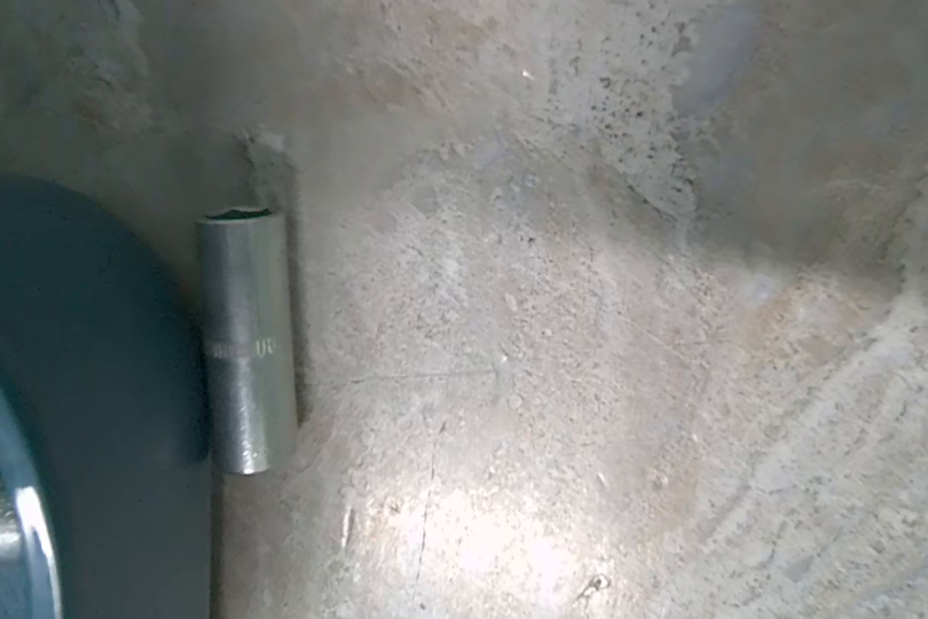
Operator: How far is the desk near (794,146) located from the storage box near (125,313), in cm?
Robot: About 12.0 cm.
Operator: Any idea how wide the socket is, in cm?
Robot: About 1.6 cm.
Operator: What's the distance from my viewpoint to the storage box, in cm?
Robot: About 13.1 cm.
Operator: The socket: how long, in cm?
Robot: About 4.7 cm.
